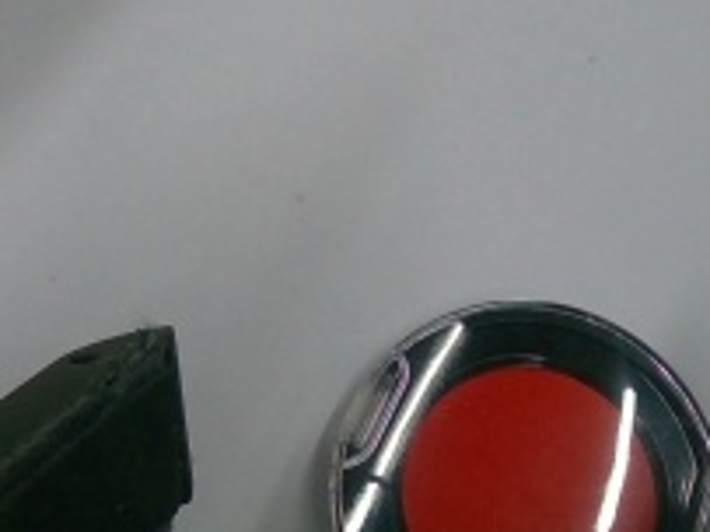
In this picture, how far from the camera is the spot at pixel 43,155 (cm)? 15.7cm
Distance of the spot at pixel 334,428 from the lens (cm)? 13.0cm
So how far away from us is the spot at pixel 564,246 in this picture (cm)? 14.5cm
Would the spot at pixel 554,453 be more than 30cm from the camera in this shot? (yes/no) no
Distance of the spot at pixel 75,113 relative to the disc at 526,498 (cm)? 11.4cm
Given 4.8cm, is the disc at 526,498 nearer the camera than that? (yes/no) no
